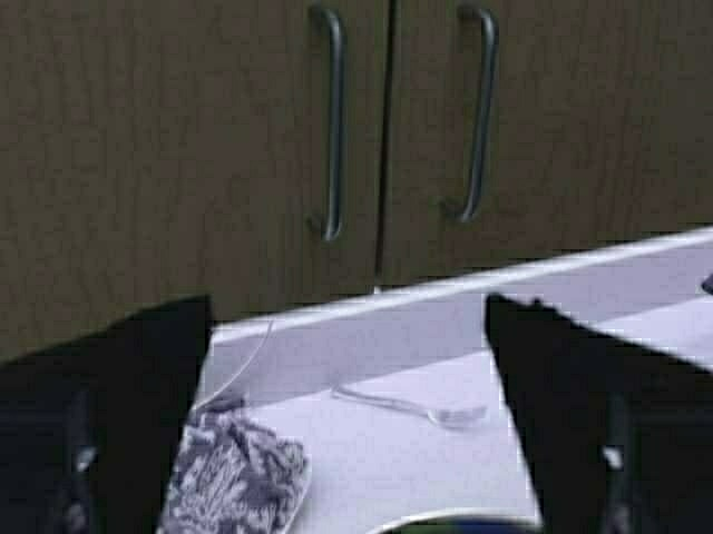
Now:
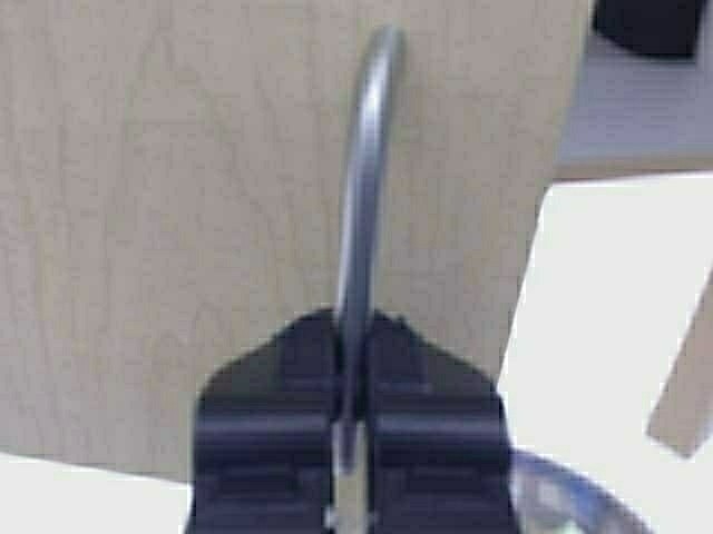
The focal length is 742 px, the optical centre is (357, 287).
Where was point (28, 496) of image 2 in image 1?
out of view
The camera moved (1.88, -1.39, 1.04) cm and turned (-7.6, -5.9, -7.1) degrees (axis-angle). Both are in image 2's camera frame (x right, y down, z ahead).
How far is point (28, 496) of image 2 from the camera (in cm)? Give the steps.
In image 1: out of view, so can't triangulate
Estimated depth: about 56.7 cm
